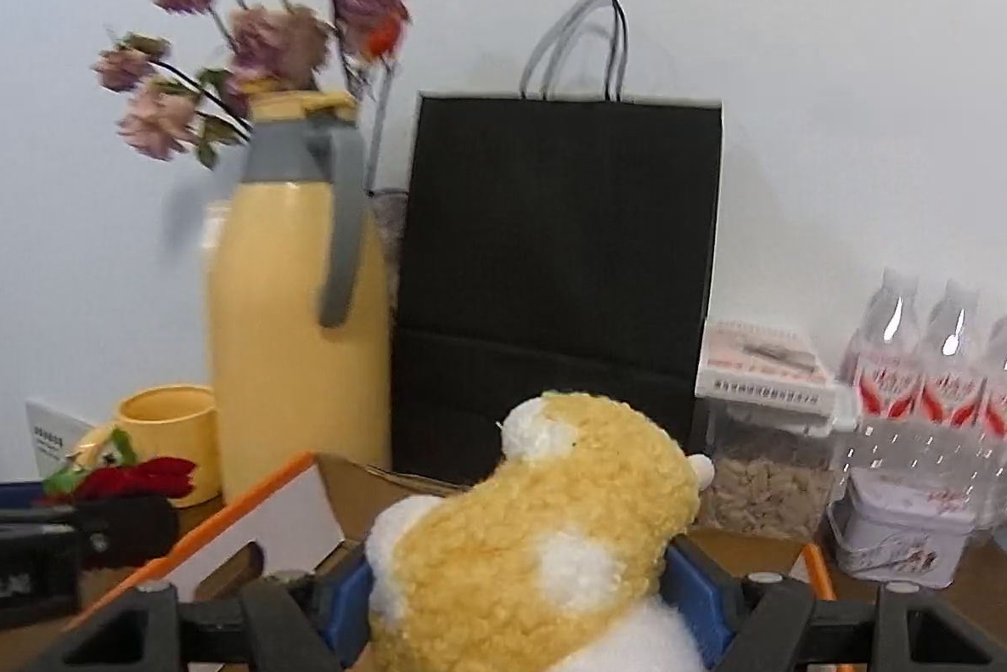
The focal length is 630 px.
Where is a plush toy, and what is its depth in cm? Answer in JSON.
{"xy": [515, 599], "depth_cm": 11.2}
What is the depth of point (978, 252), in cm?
45.2
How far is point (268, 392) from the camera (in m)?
0.406
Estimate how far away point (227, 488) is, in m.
0.450
